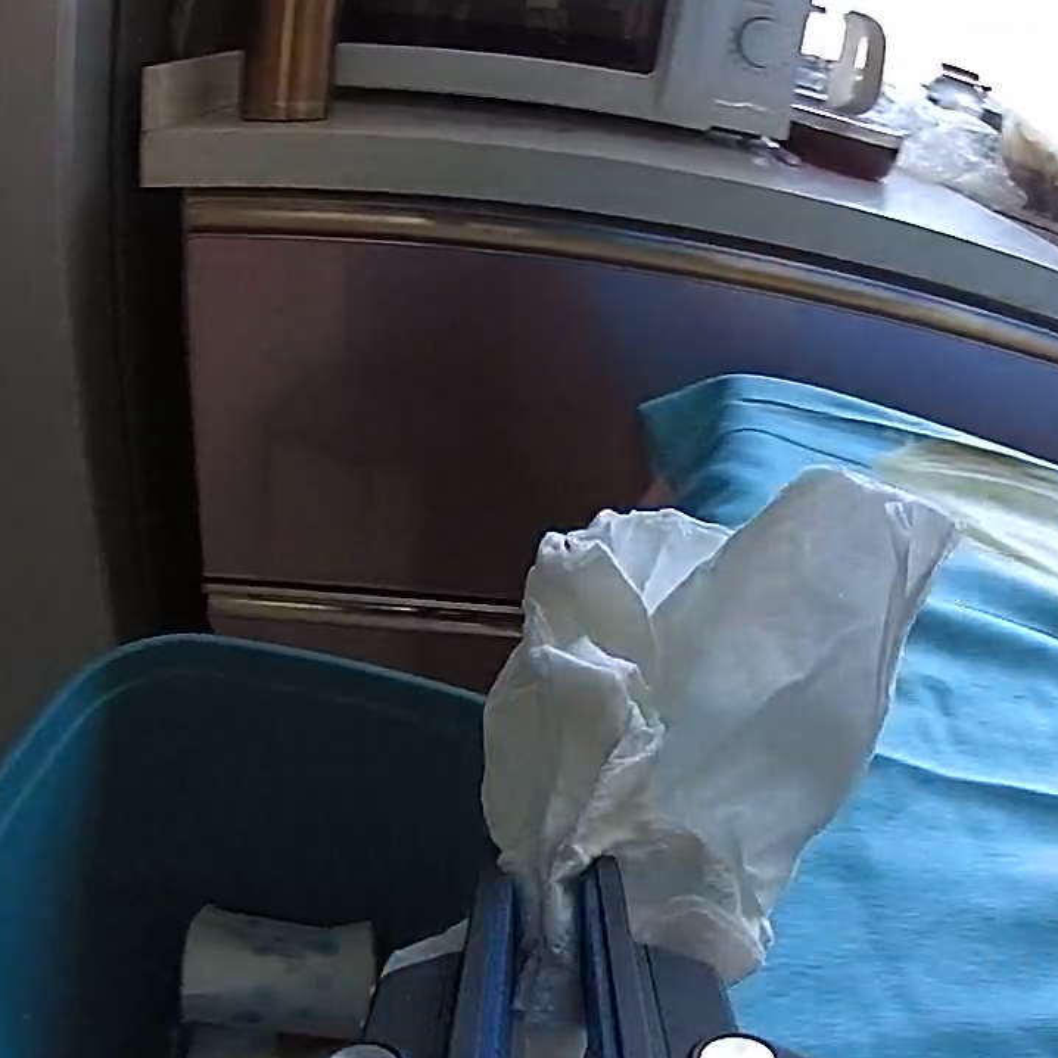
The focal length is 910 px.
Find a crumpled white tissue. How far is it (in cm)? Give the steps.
Position in the image: (709, 708)
Edge pixels: (486, 711), (812, 839)
Span in pixels = √((812 - 486)² + (839 - 711)²) = 350 px
Physical span ≈ 5.3 cm
Distance from the camera = focal length × physical span / span in pixels = 910 × 5.3 / 350 = 13.8 cm
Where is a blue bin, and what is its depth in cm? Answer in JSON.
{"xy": [46, 825], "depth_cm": 27.7}
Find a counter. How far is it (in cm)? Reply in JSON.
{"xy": [680, 177], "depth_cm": 53.3}
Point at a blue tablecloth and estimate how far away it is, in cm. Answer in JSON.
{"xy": [1048, 1032], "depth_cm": 17.8}
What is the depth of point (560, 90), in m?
0.641
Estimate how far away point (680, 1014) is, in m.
0.089
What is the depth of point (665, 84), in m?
0.626
